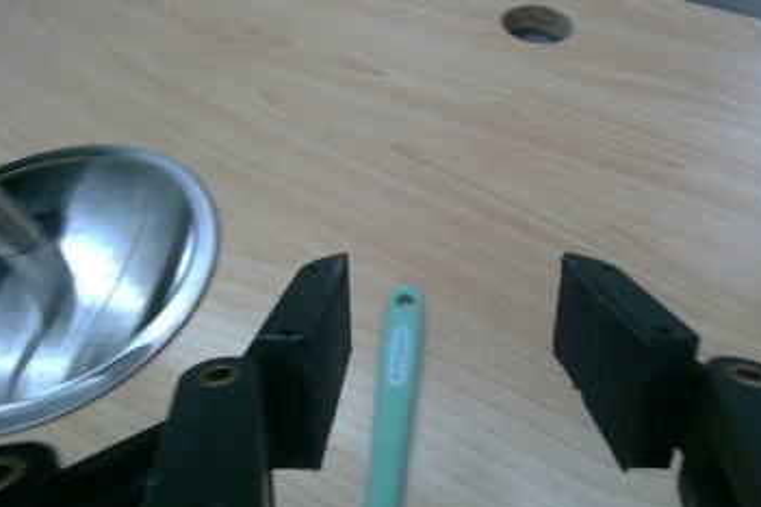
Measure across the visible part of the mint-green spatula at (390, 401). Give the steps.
True size ≈ 1.4 cm
Opposite edges: (376, 400), (414, 405)
Size in the image = √((414 − 376)² + (405 − 400)²) = 38 px
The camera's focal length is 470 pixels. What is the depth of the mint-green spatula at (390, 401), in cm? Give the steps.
Depth = focal length × true size ÷ size in the image = 470 × 1.4 ÷ 38 = 17.3 cm
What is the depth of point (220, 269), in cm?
20.6
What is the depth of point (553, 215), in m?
0.227
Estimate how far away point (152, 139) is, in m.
0.254
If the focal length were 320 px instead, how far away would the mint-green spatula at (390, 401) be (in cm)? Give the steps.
Depth = focal length × true size ÷ size in the image = 320 × 1.4 ÷ 38 = 11.8 cm
